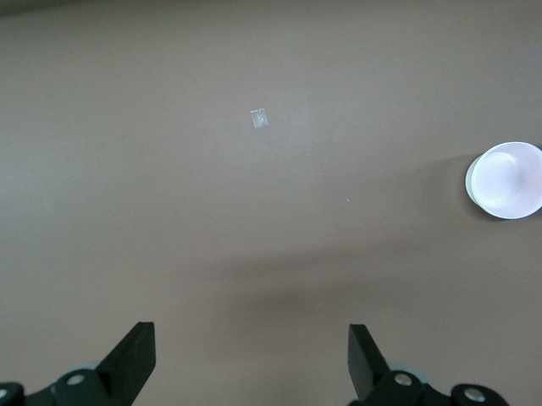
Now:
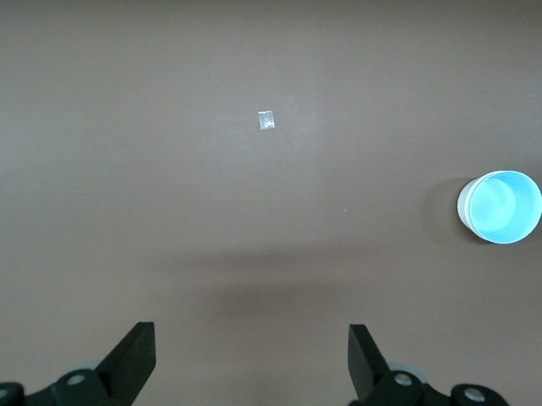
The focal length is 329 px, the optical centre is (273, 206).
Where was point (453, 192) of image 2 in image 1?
[459, 170]
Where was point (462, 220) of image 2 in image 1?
[472, 198]
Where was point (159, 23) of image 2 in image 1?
[147, 37]
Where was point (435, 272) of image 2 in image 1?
[448, 255]
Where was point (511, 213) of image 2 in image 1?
[523, 186]
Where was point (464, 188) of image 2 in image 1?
[470, 165]
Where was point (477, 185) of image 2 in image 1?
[482, 161]
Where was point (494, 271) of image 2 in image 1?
[512, 249]
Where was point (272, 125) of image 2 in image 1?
[265, 122]
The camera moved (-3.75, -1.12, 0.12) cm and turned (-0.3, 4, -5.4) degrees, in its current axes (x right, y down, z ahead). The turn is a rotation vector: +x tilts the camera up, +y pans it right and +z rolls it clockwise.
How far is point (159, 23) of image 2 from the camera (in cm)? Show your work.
In image 1: (147, 37)
Lens distortion: small
Corrected for the turn = (147, 37) rotated by (0.3, -4, 5.4) degrees = (137, 17)
Disparity in x = 137 − 159 = -22 px
Pixels from centre = 137 − 273 = -136 px
Depth = (focal length × move right − pixels from centre × move ahead) ÷ disparity = (329 × (-3.75) − (-136) × 0.12) ÷ (-22) = (-1233.75 − (-16.32)) ÷ (-22) = -1217.43 ÷ (-22) = 55.3 cm
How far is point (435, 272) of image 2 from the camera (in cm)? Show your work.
In image 1: (448, 255)
Lens distortion: small
Corrected for the turn = (448, 255) rotated by (0.3, -4, 5.4) degrees = (414, 266)
Disparity in x = 414 − 435 = -21 px
Pixels from centre = 414 − 273 = 141 px
Depth = (focal length × move right − pixels from centre × move ahead) ÷ disparity = (329 × (-3.75) − 141 × 0.12) ÷ (-21) = (-1233.75 − 16.92) ÷ (-21) = -1250.67 ÷ (-21) = 59.6 cm
